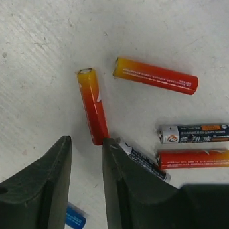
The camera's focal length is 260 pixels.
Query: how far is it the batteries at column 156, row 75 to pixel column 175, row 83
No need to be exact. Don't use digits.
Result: one centimetre
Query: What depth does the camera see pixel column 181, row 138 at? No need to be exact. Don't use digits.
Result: fifteen centimetres
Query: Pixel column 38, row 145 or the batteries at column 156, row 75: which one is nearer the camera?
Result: the batteries at column 156, row 75
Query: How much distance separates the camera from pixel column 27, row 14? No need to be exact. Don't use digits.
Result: thirteen centimetres
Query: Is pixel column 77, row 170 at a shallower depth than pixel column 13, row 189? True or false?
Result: false
